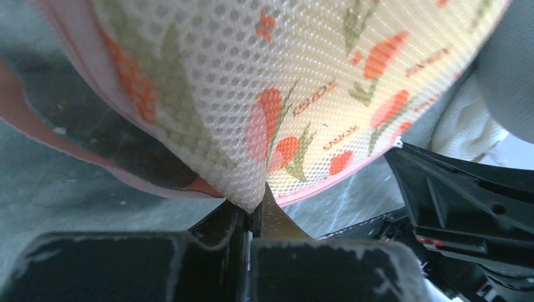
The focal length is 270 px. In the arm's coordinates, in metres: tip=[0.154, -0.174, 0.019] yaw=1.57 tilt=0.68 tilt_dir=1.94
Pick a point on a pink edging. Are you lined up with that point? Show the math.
Pink edging: at (297, 196)
Where the gripper would land if lowered straight down: (239, 169)
Offset right in the image ≈ 0.022 m
Offset up in the image ≈ -0.014 m
Image right, in the arm's axes = (cos(yaw), sin(yaw)) = (cos(1.57), sin(1.57)) = (0.001, 1.000)
Image up, in the arm's axes = (-sin(yaw), cos(yaw)) = (-1.000, 0.001)
Move = offset right × image right + offset up × image up = 0.022 × (0.001, 1.000) + (-0.014) × (-1.000, 0.001) = (0.014, 0.022) m
New position = tip + move = (0.154, -0.174) + (0.014, 0.022) = (0.168, -0.152) m
Distance to move = √(0.014² + 0.022²) = 0.026 m
Lined up (within 0.02 m)? 0.026 ≥ 0.02, so no
